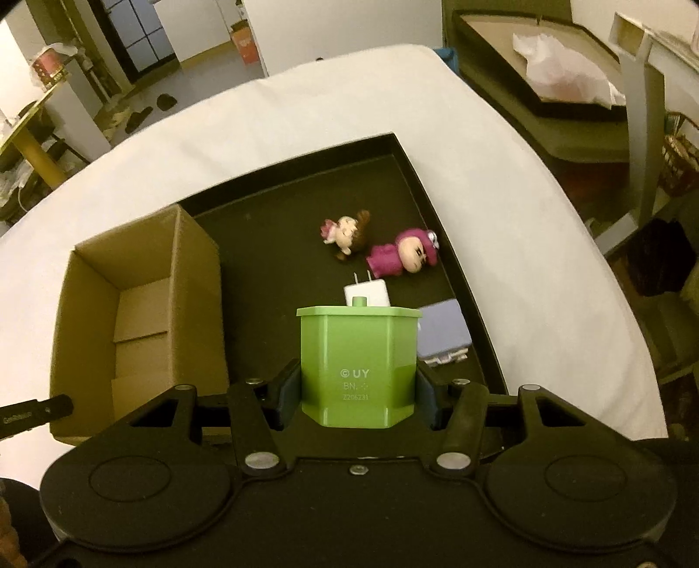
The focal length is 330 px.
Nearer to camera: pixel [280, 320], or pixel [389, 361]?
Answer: Pixel [389, 361], I think.
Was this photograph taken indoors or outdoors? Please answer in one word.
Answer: Indoors
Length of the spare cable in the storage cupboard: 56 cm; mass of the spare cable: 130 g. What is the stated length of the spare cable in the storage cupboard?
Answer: It is 56 cm.
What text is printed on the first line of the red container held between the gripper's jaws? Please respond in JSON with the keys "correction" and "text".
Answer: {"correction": "The container held between the jaws is green, not red.", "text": "© UY"}
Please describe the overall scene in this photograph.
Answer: A black gripper holds a green container above a dark tray resting on a white cloth-covered surface. The tray also holds two small figurines, a white plug-in charger and a bluish-grey object, while an open cardboard box stands on the left. Furniture and household clutter are visible in the background of the room.
